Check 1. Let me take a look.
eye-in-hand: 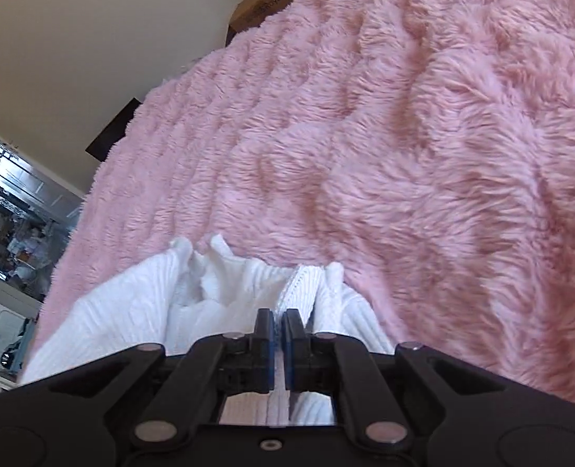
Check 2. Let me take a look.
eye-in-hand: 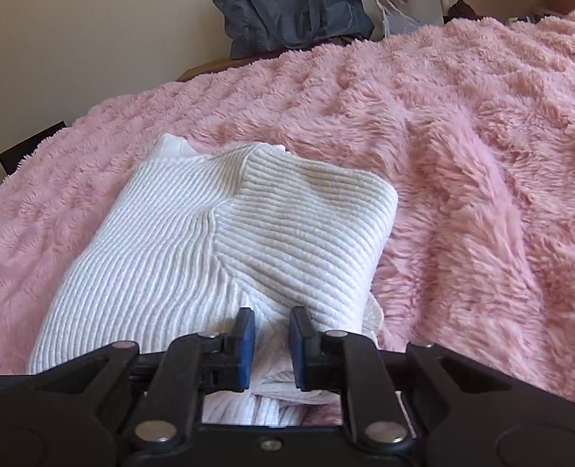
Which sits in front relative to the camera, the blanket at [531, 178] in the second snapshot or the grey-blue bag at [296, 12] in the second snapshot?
The blanket
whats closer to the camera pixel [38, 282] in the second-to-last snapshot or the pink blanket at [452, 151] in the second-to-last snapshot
The pink blanket at [452, 151] in the second-to-last snapshot
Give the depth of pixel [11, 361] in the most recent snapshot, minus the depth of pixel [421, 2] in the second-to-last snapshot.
-2.3 inches
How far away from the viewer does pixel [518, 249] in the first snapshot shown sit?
5.4 inches
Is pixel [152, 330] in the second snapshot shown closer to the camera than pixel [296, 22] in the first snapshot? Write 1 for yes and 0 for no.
1
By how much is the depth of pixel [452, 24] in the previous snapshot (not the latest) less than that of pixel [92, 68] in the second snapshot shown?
54.5 inches
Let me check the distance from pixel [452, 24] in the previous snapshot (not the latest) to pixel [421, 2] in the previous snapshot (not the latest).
3.1 inches
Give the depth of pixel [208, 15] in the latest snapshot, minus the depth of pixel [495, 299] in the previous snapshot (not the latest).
51.1 inches
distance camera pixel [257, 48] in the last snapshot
50.2 inches
